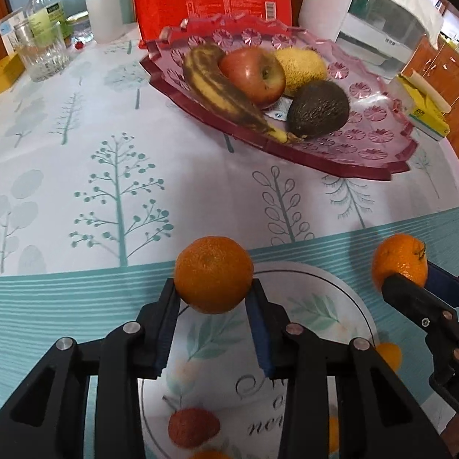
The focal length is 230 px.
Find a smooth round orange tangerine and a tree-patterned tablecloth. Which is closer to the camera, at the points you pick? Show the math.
Smooth round orange tangerine: at (213, 274), depth ≈ 10.1 cm
Tree-patterned tablecloth: at (62, 184), depth ≈ 17.4 cm
Compare the depths: 10.1 < 17.4
Closer to the camera: smooth round orange tangerine
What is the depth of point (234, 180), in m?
0.185
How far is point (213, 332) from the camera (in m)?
0.143
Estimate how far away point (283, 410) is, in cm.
12.2
